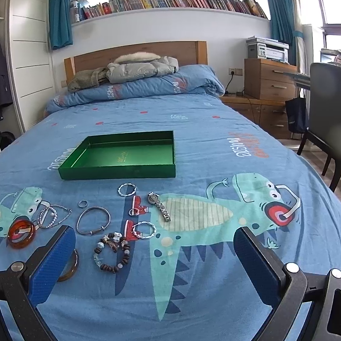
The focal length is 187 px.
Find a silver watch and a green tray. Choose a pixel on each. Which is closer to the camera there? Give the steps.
Silver watch: pixel (159, 206), depth: about 35.5 cm
Green tray: pixel (119, 173), depth: about 43.1 cm
Comparison: 35.5 < 43.1
Closer to the camera: silver watch
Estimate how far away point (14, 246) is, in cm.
28.0
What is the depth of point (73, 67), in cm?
172.6
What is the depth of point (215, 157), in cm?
49.2
